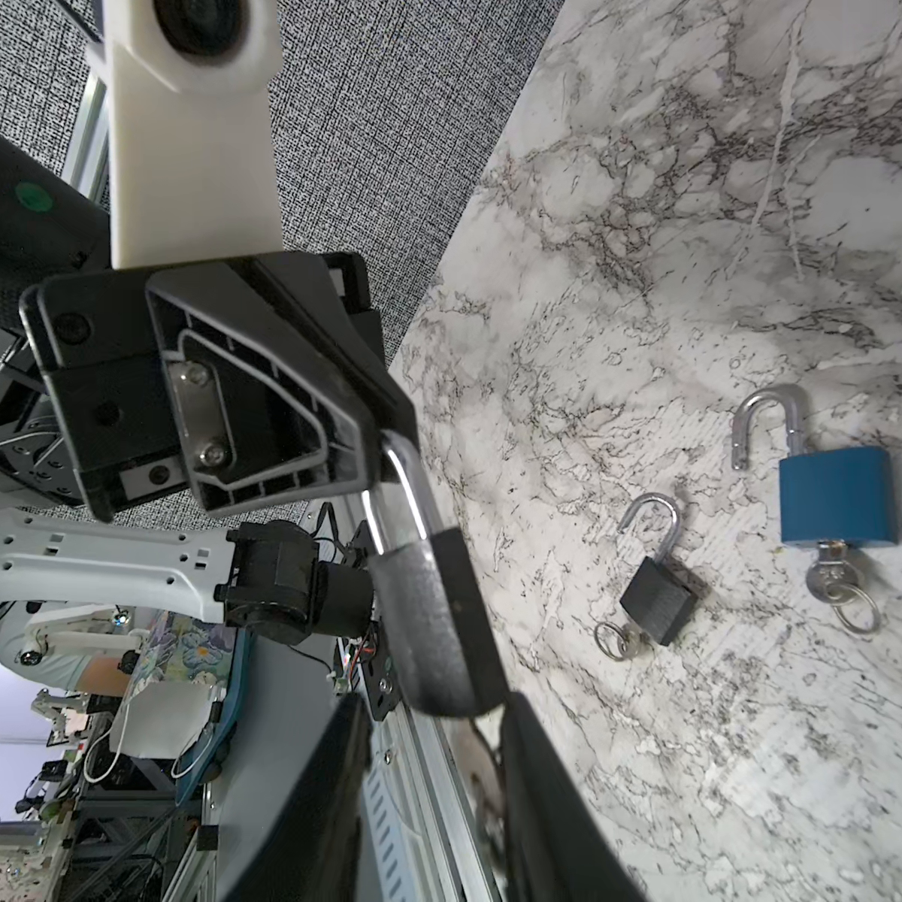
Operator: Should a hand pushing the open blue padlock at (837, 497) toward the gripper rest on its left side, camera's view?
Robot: No
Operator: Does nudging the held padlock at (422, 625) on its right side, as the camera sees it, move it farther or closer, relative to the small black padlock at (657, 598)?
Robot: Farther
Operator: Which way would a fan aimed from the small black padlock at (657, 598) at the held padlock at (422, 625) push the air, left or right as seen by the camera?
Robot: Left
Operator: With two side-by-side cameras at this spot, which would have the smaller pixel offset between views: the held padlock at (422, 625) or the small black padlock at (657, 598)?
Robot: The small black padlock
